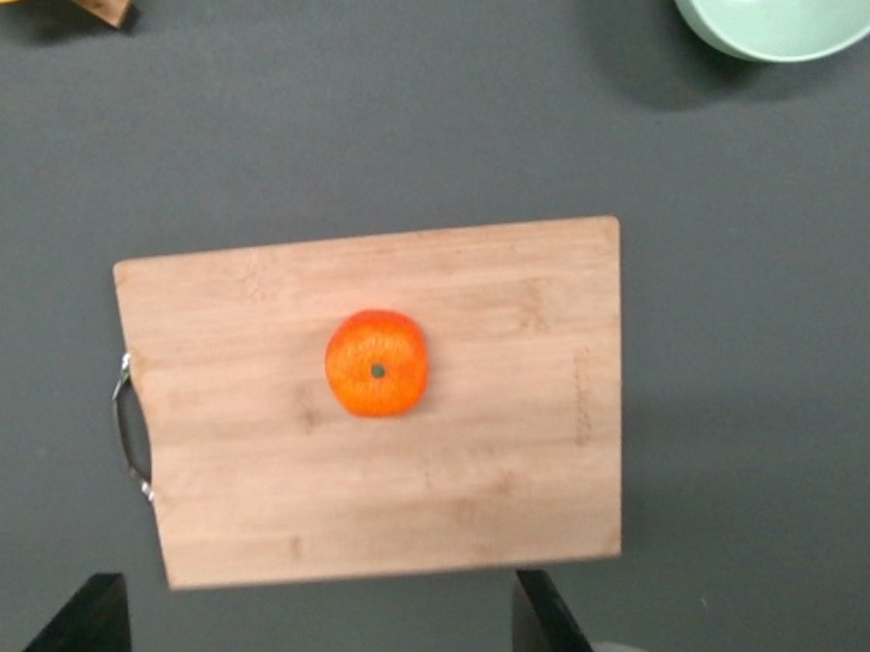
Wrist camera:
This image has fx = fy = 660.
- the board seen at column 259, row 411 approach depth from fingertips (m): 0.289
- the board lateral side relative to the gripper: left
- the orange forward separation from the gripper tips along the approach axis (m): 0.227
- left or right from the gripper to the orange: right
